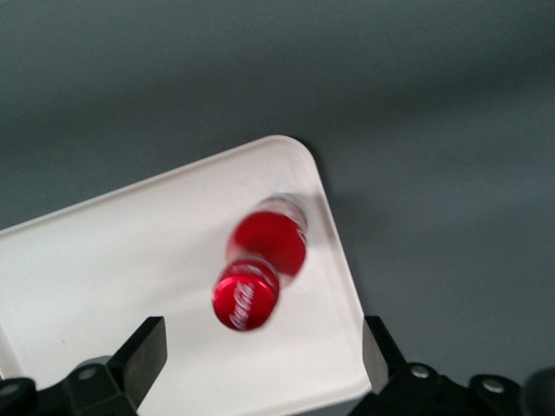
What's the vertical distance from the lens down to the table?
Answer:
313 millimeters
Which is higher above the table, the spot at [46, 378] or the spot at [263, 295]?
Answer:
The spot at [263, 295]
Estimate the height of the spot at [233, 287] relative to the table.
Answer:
156 millimeters
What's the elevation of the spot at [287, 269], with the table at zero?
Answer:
109 millimeters
